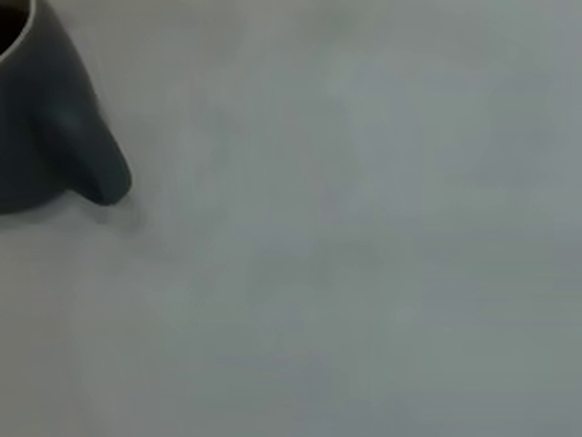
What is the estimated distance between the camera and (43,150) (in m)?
0.607

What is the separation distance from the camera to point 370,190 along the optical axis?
0.651m

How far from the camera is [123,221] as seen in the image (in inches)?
25.58

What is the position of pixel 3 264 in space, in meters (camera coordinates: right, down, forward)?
(-0.143, 0.024, 0.640)

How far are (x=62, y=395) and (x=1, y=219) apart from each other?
0.108 m

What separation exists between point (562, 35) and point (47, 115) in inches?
11.46

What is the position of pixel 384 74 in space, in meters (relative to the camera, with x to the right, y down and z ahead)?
(0.052, -0.079, 0.694)

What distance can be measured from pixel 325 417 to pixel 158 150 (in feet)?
0.596

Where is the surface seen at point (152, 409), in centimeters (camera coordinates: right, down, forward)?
(-6.5, 9.0, 58.8)

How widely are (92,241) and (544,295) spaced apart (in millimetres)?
229

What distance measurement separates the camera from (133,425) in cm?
58.4

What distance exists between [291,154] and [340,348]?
0.120 m

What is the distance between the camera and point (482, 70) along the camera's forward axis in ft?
2.271

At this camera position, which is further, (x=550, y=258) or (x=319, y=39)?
(x=319, y=39)

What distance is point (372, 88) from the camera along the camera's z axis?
2.262 feet

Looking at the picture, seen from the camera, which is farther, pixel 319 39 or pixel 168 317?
pixel 319 39

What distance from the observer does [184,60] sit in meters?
0.708

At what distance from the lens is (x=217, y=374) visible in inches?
23.49

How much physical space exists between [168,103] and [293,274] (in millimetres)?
129

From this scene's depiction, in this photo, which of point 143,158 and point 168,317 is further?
point 143,158

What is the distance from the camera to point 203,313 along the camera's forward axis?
616mm
